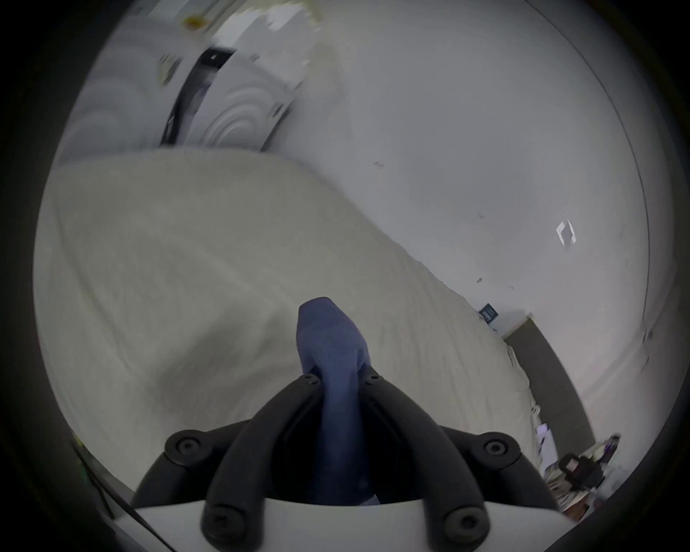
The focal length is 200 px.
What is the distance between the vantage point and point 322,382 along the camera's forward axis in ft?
0.289

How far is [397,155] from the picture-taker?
94.9 cm

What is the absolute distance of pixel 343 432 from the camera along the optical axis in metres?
0.071

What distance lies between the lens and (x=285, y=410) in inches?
2.49

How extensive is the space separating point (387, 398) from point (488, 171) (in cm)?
130.2

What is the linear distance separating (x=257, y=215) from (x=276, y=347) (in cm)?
29.7

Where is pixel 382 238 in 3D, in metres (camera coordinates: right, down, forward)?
(0.174, -0.183, 0.953)

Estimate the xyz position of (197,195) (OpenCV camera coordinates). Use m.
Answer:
(-0.297, -0.164, 0.319)

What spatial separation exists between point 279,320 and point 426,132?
114.6cm

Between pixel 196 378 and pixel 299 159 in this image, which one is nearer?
pixel 196 378

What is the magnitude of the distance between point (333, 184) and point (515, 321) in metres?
1.704

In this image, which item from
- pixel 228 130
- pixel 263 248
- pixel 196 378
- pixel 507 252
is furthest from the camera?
pixel 507 252

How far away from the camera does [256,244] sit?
1.125 ft

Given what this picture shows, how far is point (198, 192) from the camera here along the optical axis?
0.327 m

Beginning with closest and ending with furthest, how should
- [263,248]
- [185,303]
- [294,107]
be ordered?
[185,303] → [263,248] → [294,107]

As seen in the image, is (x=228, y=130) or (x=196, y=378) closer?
(x=196, y=378)

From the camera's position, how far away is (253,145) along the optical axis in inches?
32.91

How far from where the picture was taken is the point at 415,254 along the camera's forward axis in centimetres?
118.4

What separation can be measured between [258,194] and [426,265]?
104.1 cm

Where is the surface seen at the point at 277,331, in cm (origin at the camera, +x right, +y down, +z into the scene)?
(-9.1, 7.3, 25.8)

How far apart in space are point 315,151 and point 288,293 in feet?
3.321

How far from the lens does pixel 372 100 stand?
2.699 feet

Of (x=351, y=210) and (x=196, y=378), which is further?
(x=351, y=210)
